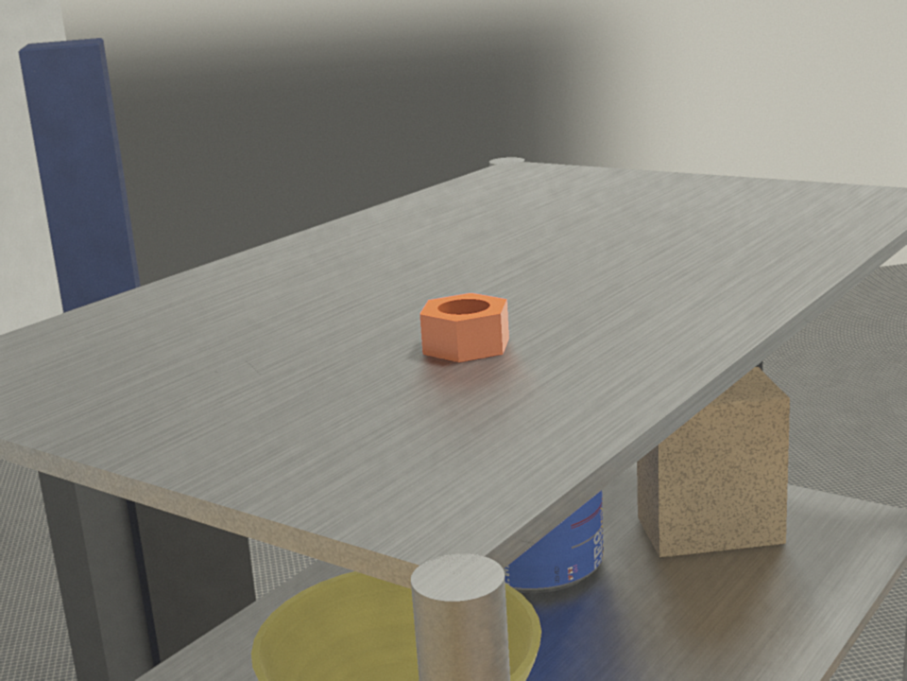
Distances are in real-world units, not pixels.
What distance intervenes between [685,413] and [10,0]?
5.651 m

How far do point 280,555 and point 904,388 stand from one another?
2.283 m

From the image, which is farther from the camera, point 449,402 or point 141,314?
point 141,314

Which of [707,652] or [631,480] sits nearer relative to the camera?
[707,652]

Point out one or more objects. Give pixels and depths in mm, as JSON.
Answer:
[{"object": "box", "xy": [720, 474], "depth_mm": 573}]

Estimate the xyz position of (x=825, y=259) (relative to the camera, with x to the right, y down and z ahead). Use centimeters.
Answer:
(14.0, -3.0, 46.4)

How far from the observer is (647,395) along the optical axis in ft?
1.135

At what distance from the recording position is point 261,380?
37.7 centimetres

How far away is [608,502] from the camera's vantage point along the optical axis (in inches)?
25.29

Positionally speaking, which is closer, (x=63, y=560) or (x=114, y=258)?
(x=63, y=560)

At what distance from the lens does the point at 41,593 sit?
10.919 ft

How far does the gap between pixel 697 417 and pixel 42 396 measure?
302 millimetres

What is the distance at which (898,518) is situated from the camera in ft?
1.989

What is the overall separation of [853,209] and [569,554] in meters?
0.196

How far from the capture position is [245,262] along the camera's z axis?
0.514 metres

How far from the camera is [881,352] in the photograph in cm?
466.9

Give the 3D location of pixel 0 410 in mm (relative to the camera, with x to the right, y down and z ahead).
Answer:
(-135, 21, 367)

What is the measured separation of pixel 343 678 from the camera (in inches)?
19.62
